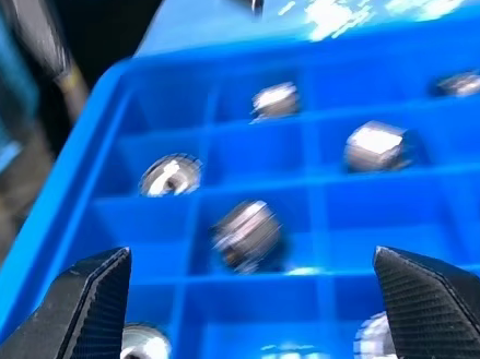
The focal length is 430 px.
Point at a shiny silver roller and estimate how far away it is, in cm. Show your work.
Pixel: (175, 174)
Opposite edges: (143, 175), (199, 175)
Size in pixels = 199 - 143 = 56 px
Real size ≈ 2.8 cm
Depth = focal length · real size / size in pixels = 430 · 2.8 / 56 = 21.5 cm
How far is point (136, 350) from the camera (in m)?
0.168
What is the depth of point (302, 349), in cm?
16.8
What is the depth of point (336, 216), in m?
0.197
